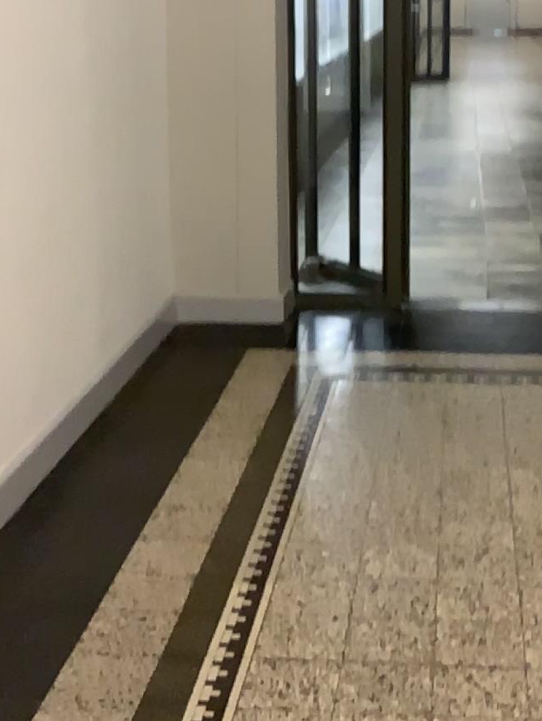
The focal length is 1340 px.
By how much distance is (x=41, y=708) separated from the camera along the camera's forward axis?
285 centimetres

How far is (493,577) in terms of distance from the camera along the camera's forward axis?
3334 millimetres

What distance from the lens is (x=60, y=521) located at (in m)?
3.76

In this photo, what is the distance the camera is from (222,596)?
10.8 ft

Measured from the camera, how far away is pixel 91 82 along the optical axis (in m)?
4.60

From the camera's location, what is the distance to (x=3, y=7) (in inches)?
143

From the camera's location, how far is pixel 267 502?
12.5 feet

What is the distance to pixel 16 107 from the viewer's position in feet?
12.3
